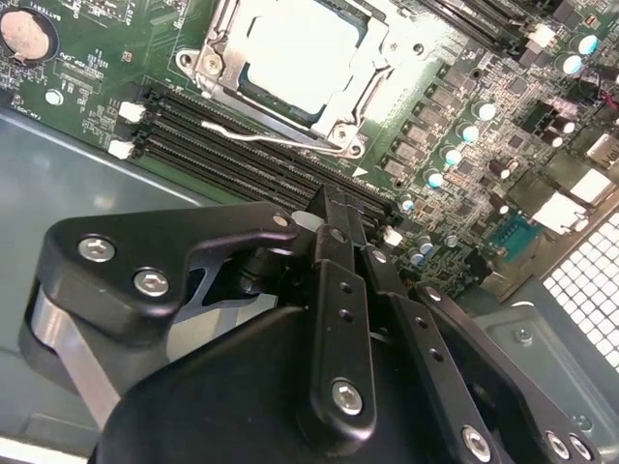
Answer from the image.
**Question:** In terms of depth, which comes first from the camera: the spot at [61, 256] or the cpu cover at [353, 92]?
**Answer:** spot at [61, 256]

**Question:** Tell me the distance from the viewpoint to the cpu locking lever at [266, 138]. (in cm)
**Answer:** 19.8

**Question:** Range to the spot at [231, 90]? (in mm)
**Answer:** 184

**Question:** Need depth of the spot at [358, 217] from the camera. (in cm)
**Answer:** 14.5

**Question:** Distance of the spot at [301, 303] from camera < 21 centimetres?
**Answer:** yep

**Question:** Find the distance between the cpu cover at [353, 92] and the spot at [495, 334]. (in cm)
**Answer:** 13.8

